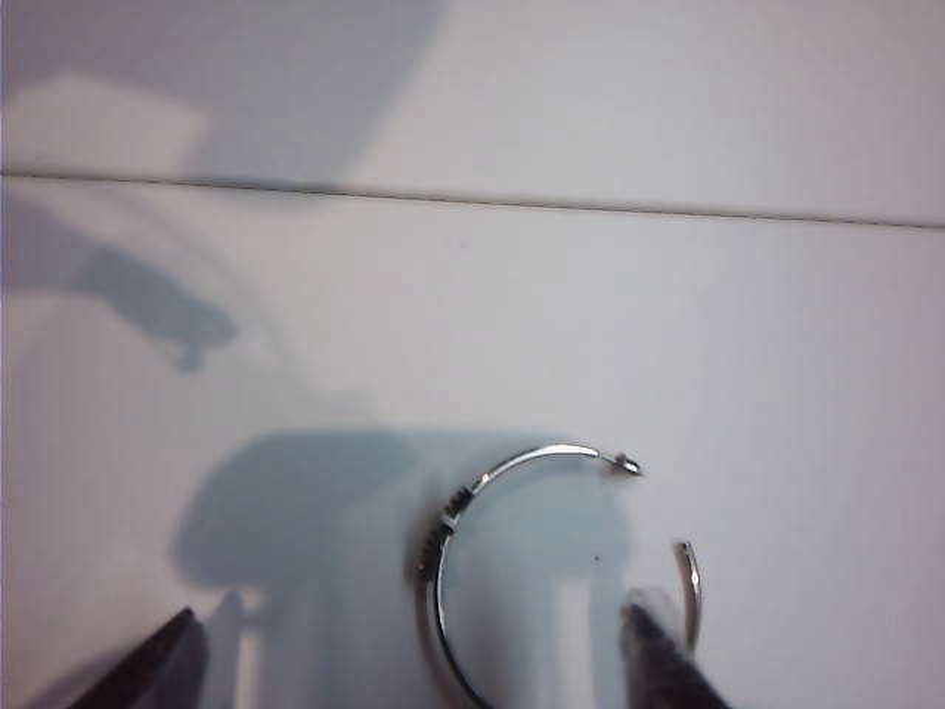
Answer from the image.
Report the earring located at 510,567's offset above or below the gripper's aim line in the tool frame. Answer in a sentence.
In gripper coordinates, the vertical correction needed to align with the earring located at 510,567 is 2.1 centimetres down.
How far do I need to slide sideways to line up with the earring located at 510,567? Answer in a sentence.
The sideways correction needed to align the end effector with the earring located at 510,567 is 1.4 centimetres to the right.
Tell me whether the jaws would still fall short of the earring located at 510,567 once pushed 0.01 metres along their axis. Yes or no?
Yes.
